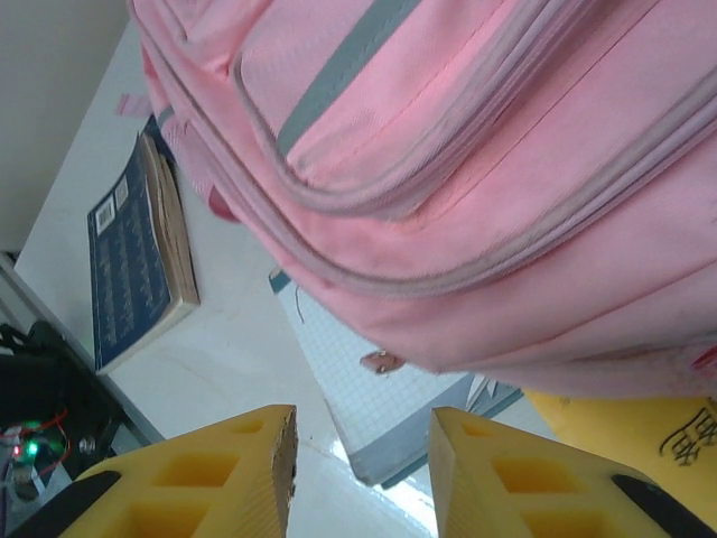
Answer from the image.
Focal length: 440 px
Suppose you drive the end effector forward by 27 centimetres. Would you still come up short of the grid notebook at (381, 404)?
No
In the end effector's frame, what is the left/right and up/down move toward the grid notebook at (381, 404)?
1.1 centimetres to the right and 9.6 centimetres down
